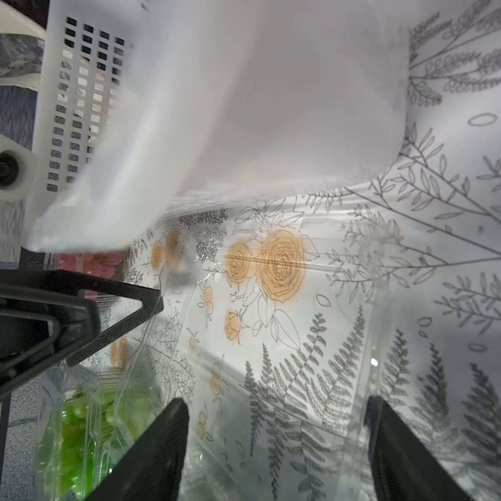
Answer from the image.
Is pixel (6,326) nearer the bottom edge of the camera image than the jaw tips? no
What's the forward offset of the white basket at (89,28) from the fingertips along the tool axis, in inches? 11.1 inches
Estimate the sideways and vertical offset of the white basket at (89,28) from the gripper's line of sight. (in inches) left 7.4 inches, then up 5.9 inches
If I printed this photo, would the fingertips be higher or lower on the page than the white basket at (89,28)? lower
